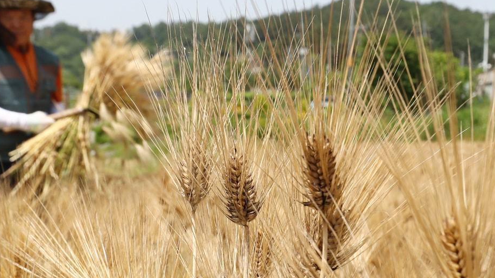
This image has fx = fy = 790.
- the farmer at (8, 86) / the spot at (103, 252) distance (m): 2.45
- closer one (the spot at (201, 169), the farmer at (8, 86)): spot at (201, 169)
- farther from viewpoint the spot at (358, 147) vs the spot at (6, 156): spot at (6, 156)
